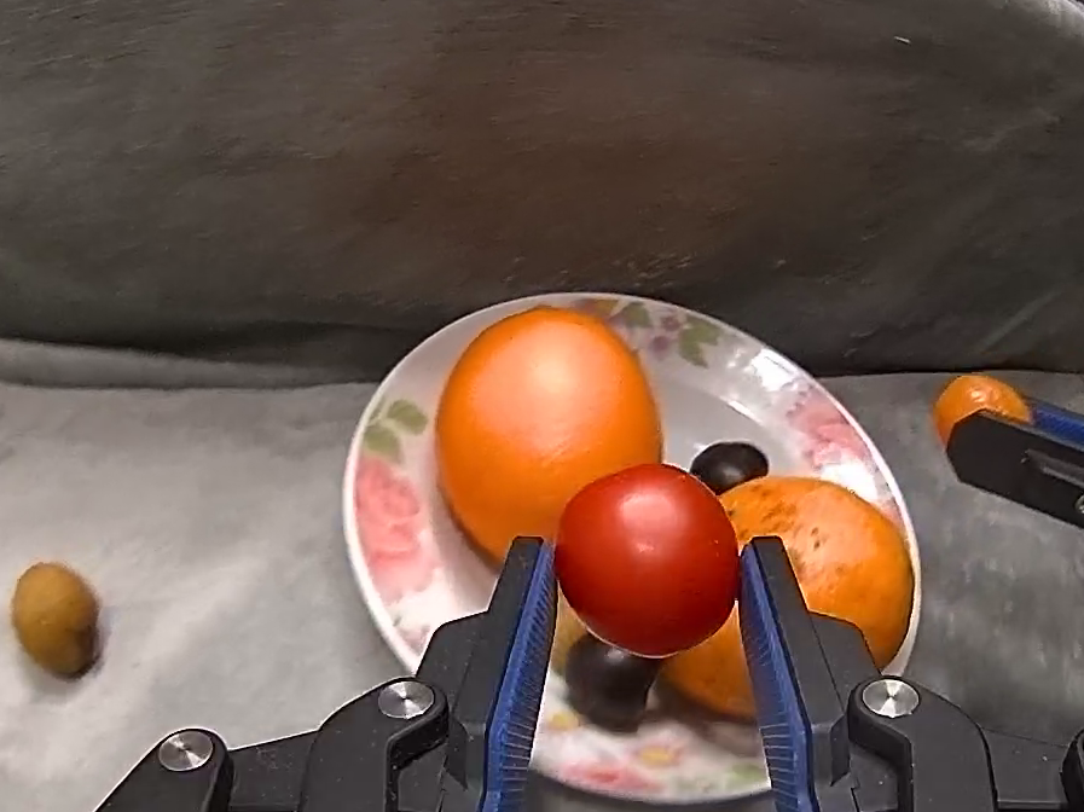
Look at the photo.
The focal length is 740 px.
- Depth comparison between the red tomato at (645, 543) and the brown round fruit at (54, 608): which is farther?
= brown round fruit
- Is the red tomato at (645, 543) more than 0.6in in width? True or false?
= True
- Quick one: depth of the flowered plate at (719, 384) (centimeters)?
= 27.8
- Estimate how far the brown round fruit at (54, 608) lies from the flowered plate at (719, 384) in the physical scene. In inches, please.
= 9.2
